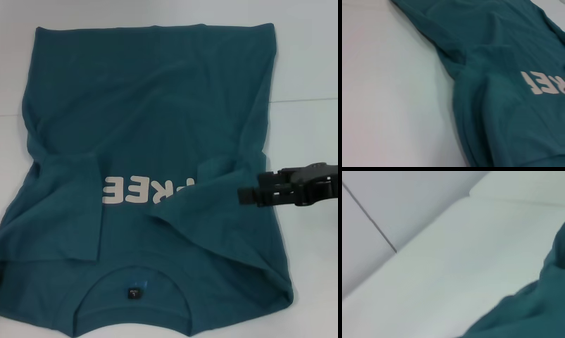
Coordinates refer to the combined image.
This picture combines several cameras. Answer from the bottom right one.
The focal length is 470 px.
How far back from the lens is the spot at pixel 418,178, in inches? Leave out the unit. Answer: 36.1
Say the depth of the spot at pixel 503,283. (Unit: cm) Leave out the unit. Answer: 59.4
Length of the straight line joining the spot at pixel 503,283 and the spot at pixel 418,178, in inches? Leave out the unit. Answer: 15.5
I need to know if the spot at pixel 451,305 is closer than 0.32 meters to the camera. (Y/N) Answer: N.
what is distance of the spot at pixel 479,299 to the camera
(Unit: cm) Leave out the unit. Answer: 59.8
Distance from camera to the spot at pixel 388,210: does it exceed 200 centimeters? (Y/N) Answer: N.
